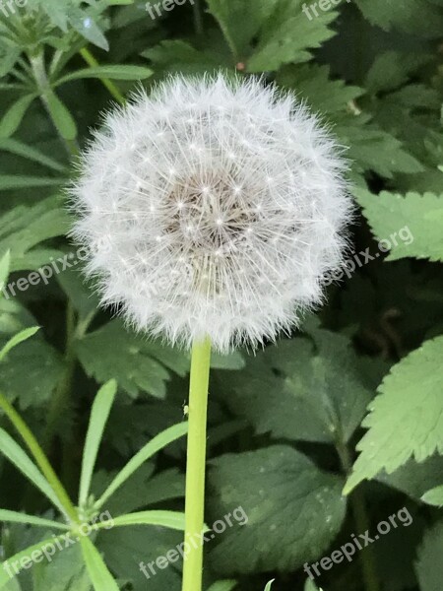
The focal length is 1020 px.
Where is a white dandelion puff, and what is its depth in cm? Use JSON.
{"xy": [213, 210], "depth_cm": 16.7}
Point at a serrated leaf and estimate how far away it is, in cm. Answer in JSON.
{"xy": [304, 389], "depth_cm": 22.9}
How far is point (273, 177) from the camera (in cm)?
17.0
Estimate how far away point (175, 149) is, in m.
0.171
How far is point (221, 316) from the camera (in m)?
0.170
